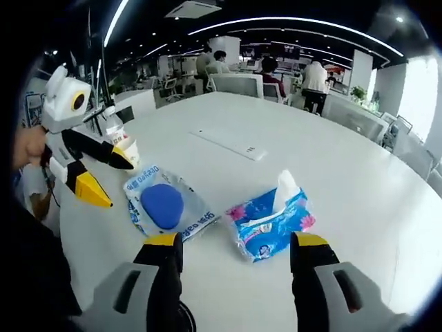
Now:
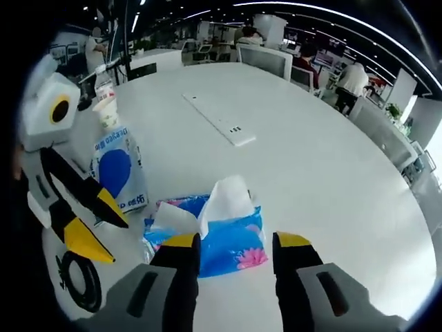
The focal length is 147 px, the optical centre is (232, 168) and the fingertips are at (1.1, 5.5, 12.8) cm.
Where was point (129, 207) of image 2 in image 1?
[204, 224]
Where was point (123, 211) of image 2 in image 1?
[199, 229]
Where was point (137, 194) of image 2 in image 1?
[203, 213]
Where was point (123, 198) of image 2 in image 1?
[189, 221]
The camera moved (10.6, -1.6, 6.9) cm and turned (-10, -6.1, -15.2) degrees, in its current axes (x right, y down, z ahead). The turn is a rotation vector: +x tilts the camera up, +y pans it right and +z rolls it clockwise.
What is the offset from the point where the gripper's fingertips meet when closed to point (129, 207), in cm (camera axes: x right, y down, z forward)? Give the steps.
Match in image 1: (204, 224)
Lens distortion: too large to triangulate
Estimated depth ≈ 17.1 cm
Right of the camera ≈ -15.3 cm
Down from the camera ≈ 5.8 cm
Offset = (right, down, depth) - fingertips = (-15.3, 5.8, 17.1) - (1.1, 5.5, 12.8) = (-16.4, 0.3, 4.3) cm
Would closing now pinch that exact spot? no
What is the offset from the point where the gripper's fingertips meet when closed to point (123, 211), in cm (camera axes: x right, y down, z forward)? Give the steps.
Match in image 1: (199, 229)
Lens distortion: too large to triangulate
Estimated depth ≈ 16.4 cm
Right of the camera ≈ -16.2 cm
Down from the camera ≈ 6.4 cm
Offset = (right, down, depth) - fingertips = (-16.2, 6.4, 16.4) - (1.1, 5.5, 12.8) = (-17.3, 0.9, 3.6) cm
Would closing now pinch that exact spot? no
